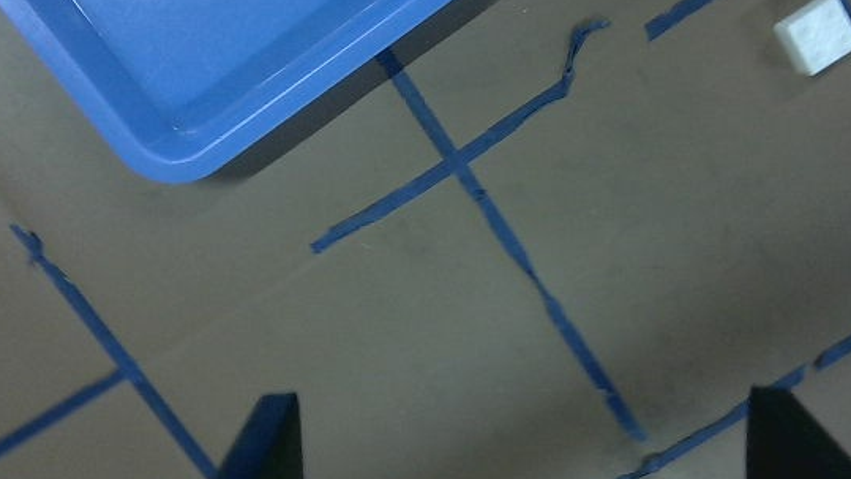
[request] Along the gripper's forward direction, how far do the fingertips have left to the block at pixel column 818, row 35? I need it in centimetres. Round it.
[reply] Approx. 27 centimetres.
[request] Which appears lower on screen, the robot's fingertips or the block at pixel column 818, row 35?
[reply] In the 2D image, the robot's fingertips appear lower than the block at pixel column 818, row 35.
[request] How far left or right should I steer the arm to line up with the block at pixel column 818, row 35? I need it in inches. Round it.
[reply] Estimate: 7 inches to the right.
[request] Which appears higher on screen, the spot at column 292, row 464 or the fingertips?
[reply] In the image, the fingertips appear higher than the spot at column 292, row 464.
